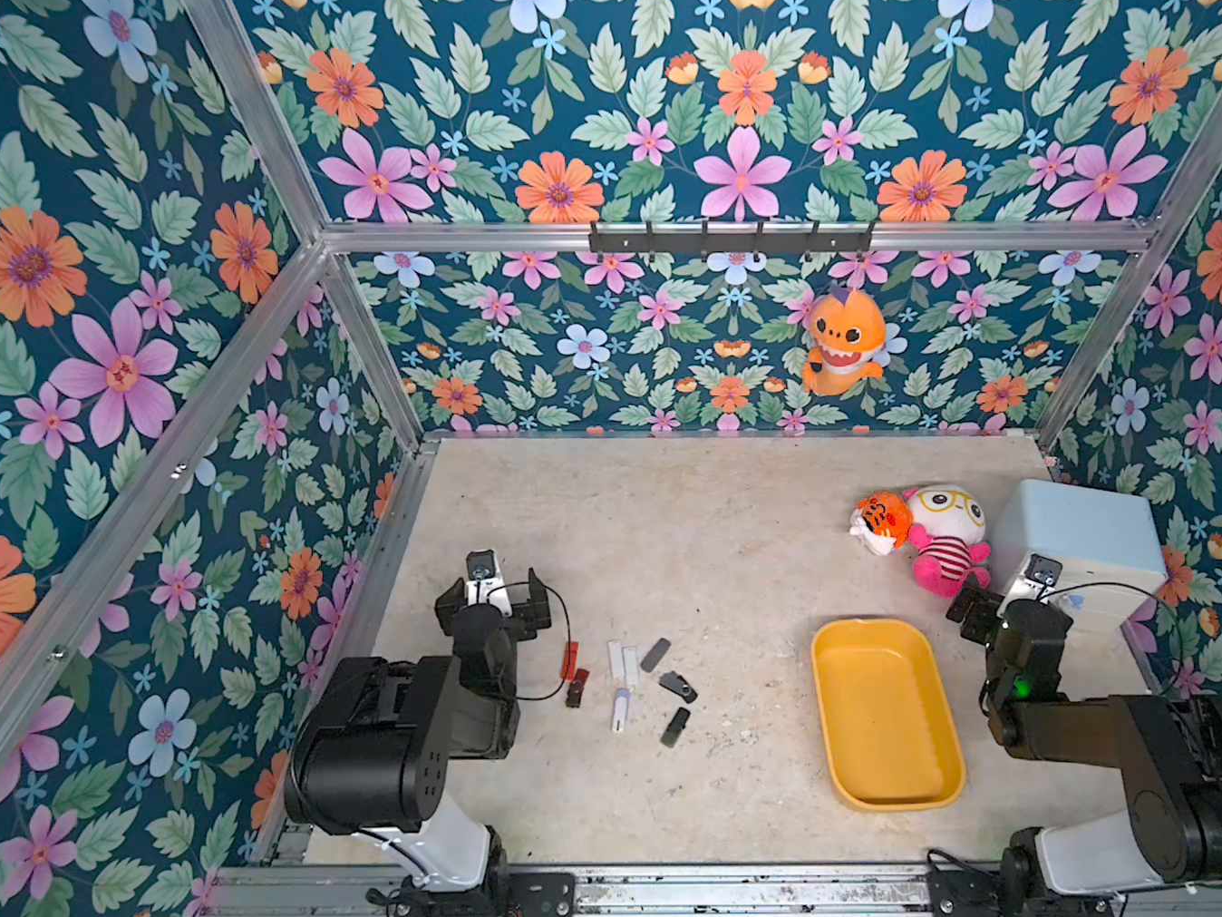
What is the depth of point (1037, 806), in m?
0.829
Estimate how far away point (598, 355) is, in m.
1.136
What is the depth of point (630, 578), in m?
1.041
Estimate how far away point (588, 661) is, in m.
0.951
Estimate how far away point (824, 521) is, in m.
1.108
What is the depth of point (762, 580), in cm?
104.1
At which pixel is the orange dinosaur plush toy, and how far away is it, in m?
(848, 332), 0.983 m
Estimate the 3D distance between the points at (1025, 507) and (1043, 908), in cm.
48.4
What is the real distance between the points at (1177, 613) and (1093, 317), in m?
0.473
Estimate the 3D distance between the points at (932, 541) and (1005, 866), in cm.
45.0
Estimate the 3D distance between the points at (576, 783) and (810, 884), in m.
0.310
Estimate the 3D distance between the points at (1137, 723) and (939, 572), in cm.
49.2
